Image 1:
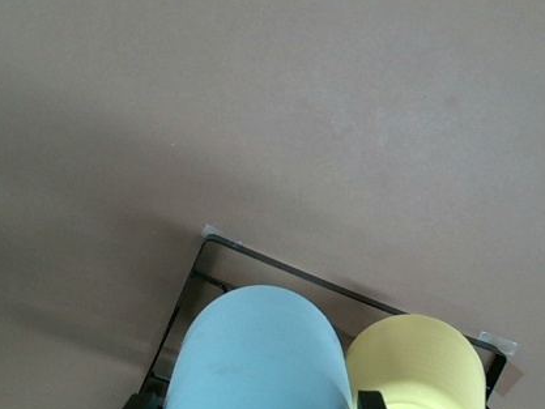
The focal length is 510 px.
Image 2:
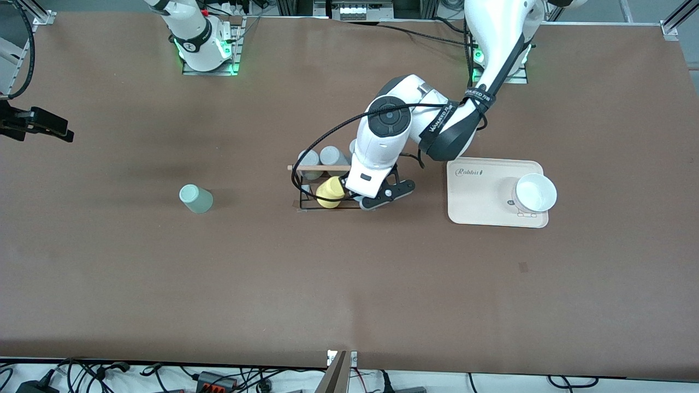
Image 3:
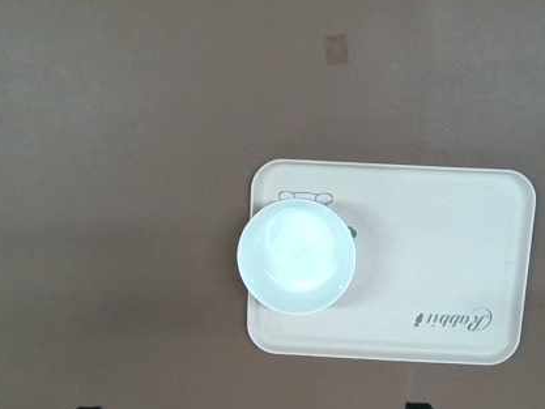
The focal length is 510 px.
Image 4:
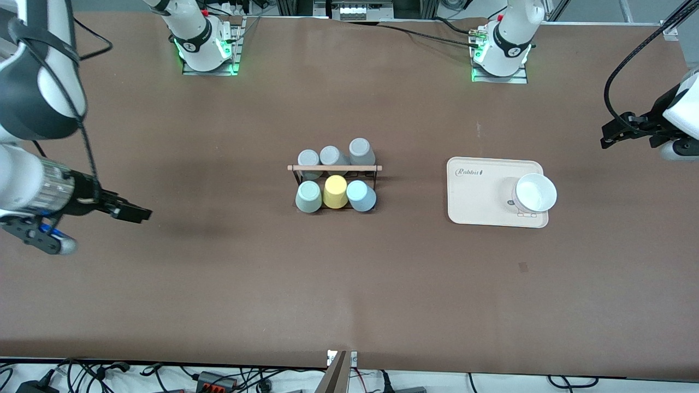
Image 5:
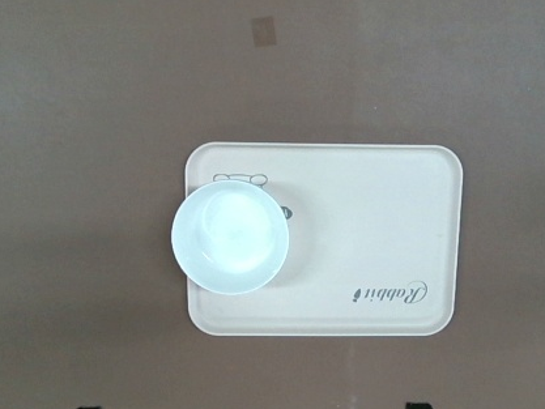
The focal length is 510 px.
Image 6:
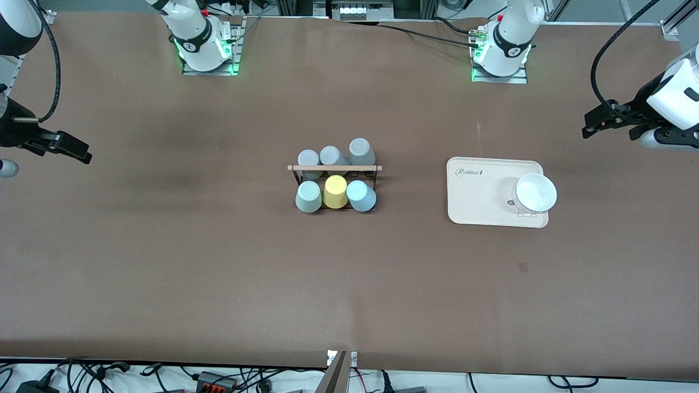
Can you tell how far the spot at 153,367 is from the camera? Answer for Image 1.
around 35 centimeters

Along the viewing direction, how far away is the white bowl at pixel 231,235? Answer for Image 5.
around 55 centimeters

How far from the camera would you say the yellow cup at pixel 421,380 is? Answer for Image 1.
around 21 centimeters

